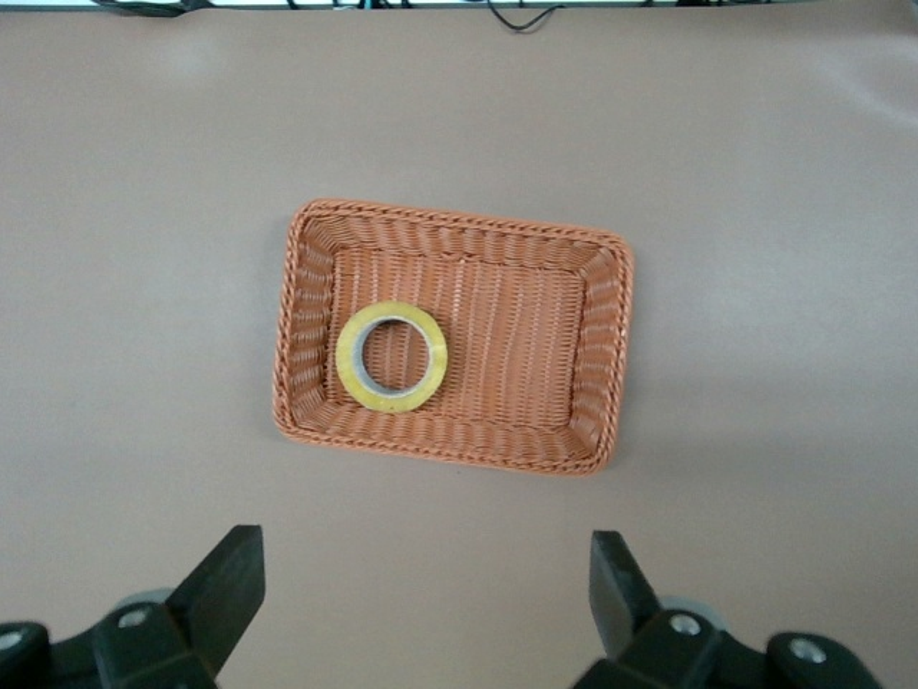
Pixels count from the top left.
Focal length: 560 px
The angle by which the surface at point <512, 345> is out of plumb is 89°.
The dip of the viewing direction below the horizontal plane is 88°.
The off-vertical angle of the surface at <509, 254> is 24°.
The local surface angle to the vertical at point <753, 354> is 90°.
